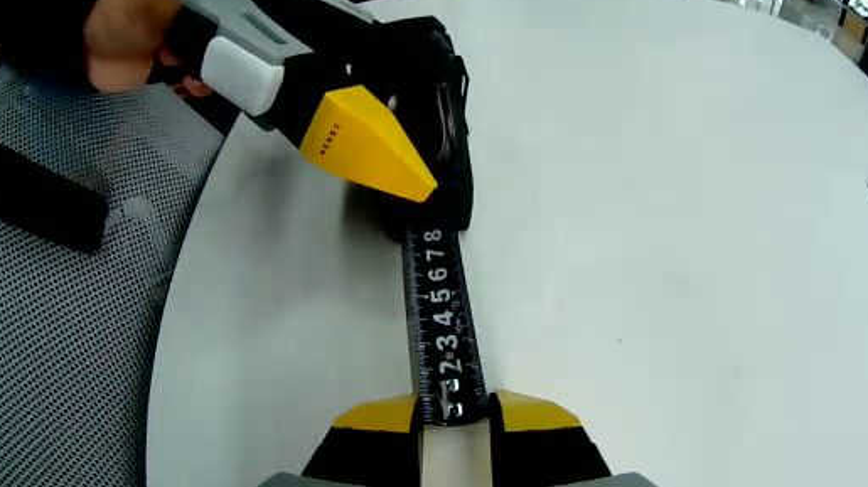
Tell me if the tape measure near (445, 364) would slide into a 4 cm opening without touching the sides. Yep
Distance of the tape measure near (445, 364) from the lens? 12.0 cm or so.
